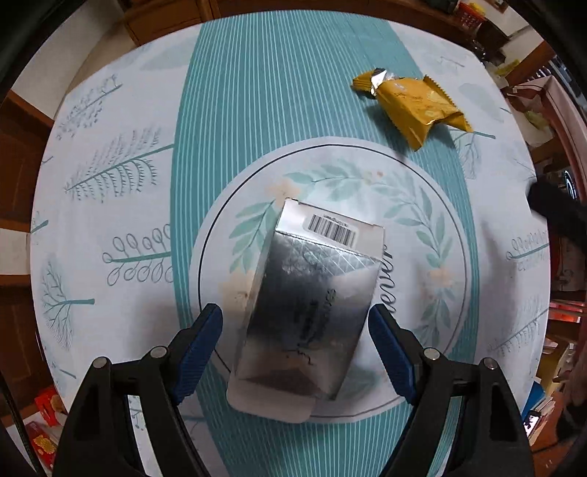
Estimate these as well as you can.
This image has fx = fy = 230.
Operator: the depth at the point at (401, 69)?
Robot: ~144 mm
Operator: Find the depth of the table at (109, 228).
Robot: ~130 mm
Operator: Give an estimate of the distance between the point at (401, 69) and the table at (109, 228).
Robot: ~288 mm
